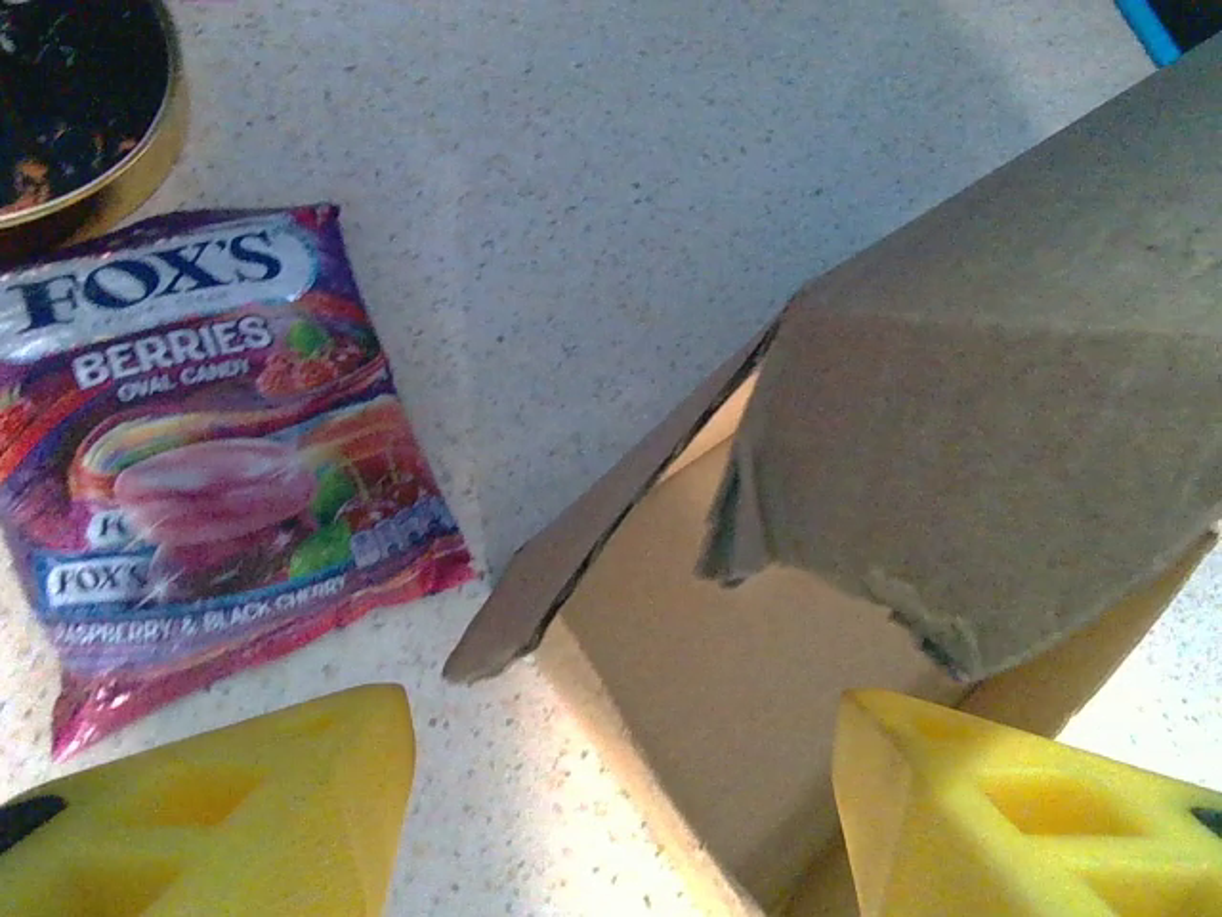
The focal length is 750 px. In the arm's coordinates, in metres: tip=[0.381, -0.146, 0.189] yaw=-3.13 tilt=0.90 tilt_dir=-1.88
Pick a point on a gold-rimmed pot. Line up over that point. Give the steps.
Gold-rimmed pot: pixel (117, 161)
Spot straight below the gripper: (430, 735)
Offset right in the image ≈ -0.126 m
Offset up in the image ≈ 0.179 m
Image right, in the arm's axes = (cos(yaw), sin(yaw)) = (cos(-3.13), sin(-3.13)) = (-1.000, -0.012)
Image up, in the arm's axes = (-sin(yaw), cos(yaw)) = (0.012, -1.000)
Move = offset right × image right + offset up × image up = -0.126 × (-1.000, -0.012) + 0.179 × (0.012, -1.000) = (0.128, -0.177) m
New position = tip + move = (0.381, -0.146) + (0.128, -0.177) = (0.509, -0.323) m
Length of the move = √(0.128² + (-0.177)²) = 0.218 m
Lined up before the move (within 0.02 m)? 0.218 ≥ 0.02, so no
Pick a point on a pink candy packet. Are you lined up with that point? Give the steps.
Pink candy packet: pixel (210, 459)
Spot straight below the gripper: (430, 735)
Offset right in the image ≈ -0.076 m
Offset up in the image ≈ 0.074 m
Image right, in the arm's axes = (cos(yaw), sin(yaw)) = (cos(-3.13), sin(-3.13)) = (-1.000, -0.012)
Image up, in the arm's axes = (-sin(yaw), cos(yaw)) = (0.012, -1.000)
Move = offset right × image right + offset up × image up = -0.076 × (-1.000, -0.012) + 0.074 × (0.012, -1.000) = (0.077, -0.073) m
New position = tip + move = (0.381, -0.146) + (0.077, -0.073) = (0.458, -0.219) m
Length of the move = √(0.077² + (-0.073)²) = 0.106 m
Lined up (within 0.02 m)? 0.106 ≥ 0.02, so no
